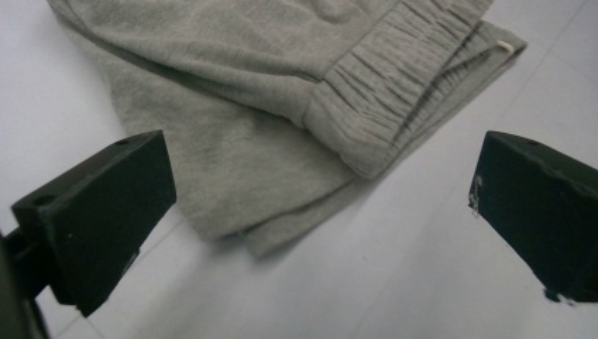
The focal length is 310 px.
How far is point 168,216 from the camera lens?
0.145 metres

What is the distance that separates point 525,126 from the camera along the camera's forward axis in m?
0.189

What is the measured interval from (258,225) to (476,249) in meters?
0.113

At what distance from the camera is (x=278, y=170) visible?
5.70 inches

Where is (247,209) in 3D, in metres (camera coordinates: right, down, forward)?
(-0.022, 0.017, 0.132)

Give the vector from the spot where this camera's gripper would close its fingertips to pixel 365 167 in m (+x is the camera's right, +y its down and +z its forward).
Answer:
(0.025, 0.004, 0.030)

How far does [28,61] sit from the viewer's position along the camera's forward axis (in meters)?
0.163

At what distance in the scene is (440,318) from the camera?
144 millimetres

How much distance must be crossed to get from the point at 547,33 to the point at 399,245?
200 millimetres

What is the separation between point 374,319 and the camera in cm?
14.0

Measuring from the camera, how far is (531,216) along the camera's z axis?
0.228ft

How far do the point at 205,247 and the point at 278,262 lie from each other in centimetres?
3.5

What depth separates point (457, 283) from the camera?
151 millimetres

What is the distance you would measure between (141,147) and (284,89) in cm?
7.5

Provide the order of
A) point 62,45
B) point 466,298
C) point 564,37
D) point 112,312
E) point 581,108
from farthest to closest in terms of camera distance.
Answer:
point 564,37 > point 581,108 > point 62,45 > point 466,298 > point 112,312

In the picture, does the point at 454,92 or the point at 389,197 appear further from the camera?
the point at 454,92

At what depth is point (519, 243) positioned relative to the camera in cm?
7.3

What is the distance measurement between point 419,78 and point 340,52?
40 millimetres

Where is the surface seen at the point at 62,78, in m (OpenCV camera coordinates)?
(-0.126, -0.049, 0.162)

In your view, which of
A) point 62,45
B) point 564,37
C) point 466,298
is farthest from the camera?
point 564,37

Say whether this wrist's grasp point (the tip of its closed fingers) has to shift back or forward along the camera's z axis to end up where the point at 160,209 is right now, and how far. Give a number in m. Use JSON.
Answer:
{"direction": "back", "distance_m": 0.024}

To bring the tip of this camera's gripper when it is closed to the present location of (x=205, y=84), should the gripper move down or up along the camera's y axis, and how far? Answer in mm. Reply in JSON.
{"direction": "up", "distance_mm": 36}

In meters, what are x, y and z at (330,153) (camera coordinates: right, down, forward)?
(0.016, -0.008, 0.155)

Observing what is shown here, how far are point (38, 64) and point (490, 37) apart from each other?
257 mm

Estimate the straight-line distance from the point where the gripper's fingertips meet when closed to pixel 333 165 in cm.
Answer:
4.6

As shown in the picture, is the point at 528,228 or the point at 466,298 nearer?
the point at 528,228
